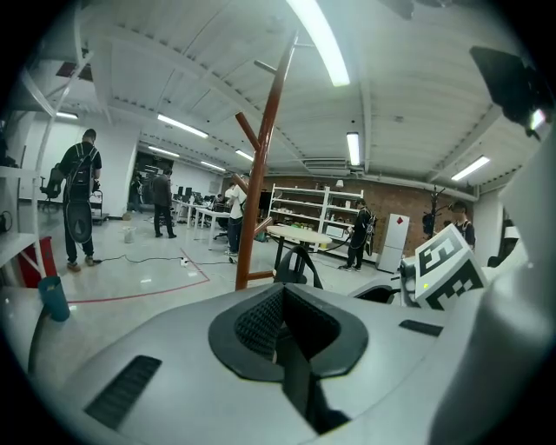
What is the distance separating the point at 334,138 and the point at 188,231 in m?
4.284

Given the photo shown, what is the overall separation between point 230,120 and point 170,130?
2.164m

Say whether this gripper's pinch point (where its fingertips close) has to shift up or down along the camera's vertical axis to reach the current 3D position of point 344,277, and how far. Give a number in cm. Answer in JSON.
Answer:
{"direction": "down", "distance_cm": 101.9}

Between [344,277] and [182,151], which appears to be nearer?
[344,277]

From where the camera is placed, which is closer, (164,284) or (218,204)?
(164,284)

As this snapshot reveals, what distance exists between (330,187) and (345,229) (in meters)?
1.421

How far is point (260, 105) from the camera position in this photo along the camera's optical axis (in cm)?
188.8

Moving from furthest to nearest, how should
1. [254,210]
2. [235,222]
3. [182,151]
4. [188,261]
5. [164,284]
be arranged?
[182,151], [235,222], [188,261], [164,284], [254,210]

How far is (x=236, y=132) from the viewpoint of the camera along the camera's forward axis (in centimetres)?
287.7

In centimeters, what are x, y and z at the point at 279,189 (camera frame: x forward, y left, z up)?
(442.1, 1.6, 110.6)

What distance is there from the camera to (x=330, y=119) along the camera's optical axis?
193.1cm

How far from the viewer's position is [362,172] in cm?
319.6

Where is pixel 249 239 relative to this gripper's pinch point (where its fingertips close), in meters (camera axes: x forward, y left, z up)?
(0.184, 0.077, 0.011)

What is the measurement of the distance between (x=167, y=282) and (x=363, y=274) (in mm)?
3386

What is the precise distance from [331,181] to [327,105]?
2.530 m

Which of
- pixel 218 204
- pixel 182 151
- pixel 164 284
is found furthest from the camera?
pixel 182 151

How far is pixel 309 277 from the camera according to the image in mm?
2020

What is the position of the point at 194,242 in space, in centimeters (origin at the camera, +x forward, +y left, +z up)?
(246.4, 181.4, -46.5)

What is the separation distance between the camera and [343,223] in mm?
3268

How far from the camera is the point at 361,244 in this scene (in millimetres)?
2462

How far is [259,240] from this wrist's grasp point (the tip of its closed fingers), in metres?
3.696

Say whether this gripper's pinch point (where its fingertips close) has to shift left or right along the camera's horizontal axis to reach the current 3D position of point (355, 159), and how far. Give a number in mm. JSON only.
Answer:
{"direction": "right", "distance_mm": 1624}

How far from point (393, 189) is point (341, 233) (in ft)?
6.749

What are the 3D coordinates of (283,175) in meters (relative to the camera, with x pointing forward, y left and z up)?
(4.740, -0.145, 1.726)

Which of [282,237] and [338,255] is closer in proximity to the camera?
[282,237]

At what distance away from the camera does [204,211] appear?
2481 millimetres

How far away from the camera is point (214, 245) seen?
8.597ft
